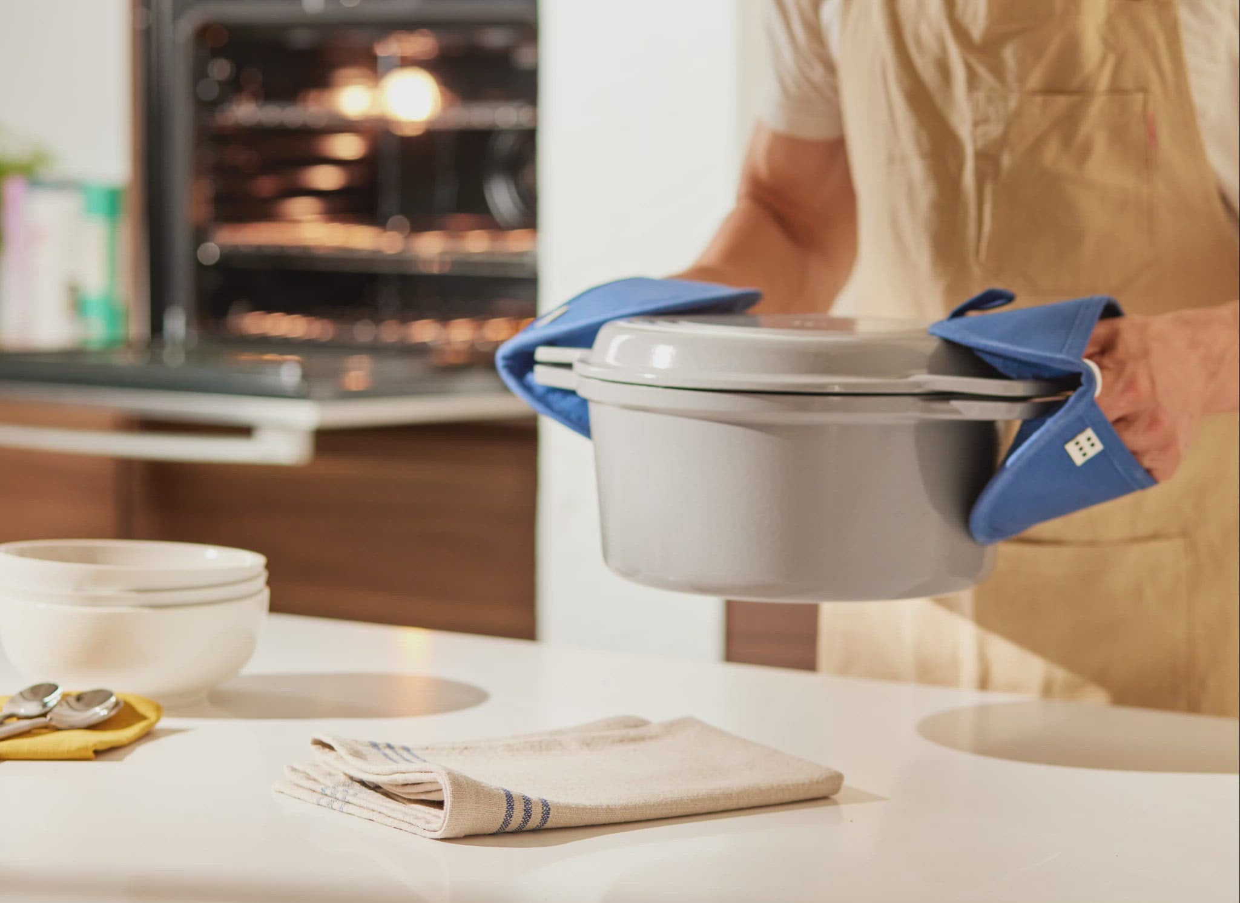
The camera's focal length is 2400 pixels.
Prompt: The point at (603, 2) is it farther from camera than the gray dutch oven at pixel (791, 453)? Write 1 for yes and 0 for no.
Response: 1

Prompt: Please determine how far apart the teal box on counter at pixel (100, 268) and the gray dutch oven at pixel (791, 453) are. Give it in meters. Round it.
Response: ~2.2 m

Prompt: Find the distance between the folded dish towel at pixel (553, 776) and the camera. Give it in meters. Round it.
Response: ~1.4 m

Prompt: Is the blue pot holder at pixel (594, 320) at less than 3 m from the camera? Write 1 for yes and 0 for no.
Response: 1

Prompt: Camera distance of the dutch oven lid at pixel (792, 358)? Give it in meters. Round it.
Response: ~1.4 m

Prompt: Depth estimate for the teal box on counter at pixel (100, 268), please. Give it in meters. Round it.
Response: ~3.4 m

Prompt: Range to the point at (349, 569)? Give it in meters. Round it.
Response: ~3.1 m

